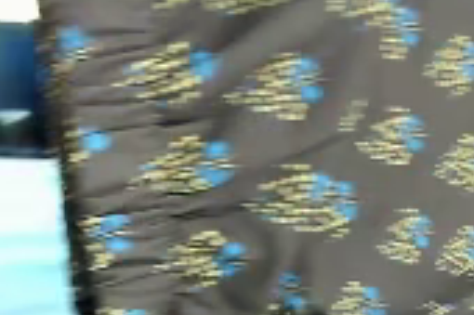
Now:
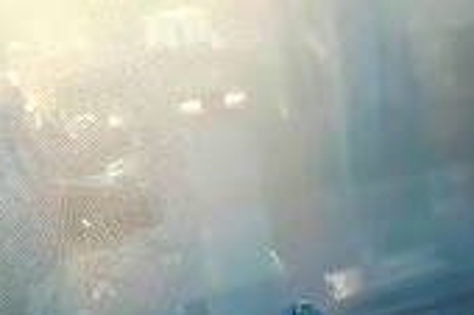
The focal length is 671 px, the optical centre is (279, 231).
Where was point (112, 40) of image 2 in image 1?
out of view
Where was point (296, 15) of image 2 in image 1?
out of view
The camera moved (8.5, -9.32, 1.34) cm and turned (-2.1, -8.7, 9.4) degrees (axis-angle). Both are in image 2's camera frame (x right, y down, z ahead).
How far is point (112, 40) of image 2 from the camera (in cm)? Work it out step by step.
Same point in image 1: out of view, so can't triangulate
Depth: about 27.1 cm
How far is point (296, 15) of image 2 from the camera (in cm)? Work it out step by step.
Same point in image 1: out of view, so can't triangulate
Depth: about 29.8 cm
